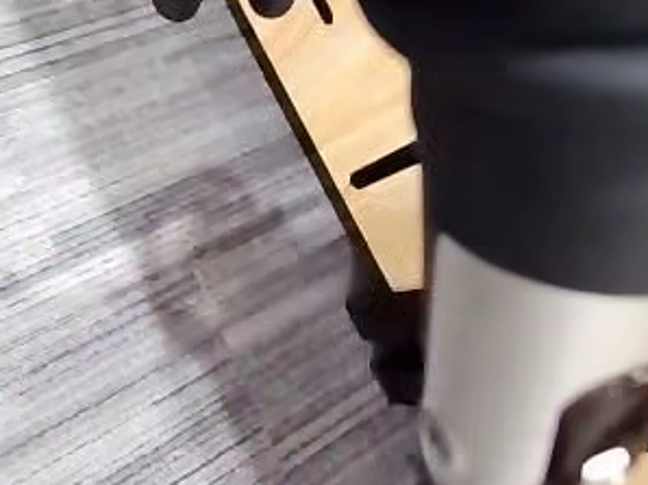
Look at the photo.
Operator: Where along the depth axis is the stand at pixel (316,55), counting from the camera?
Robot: The depth is 507 millimetres.
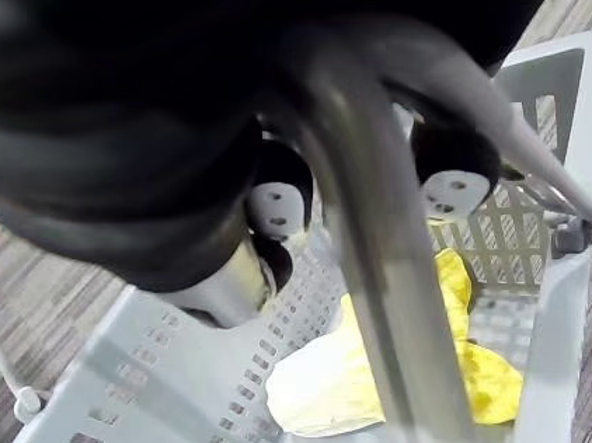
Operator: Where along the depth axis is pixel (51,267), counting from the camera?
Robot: The depth is 1280 millimetres.
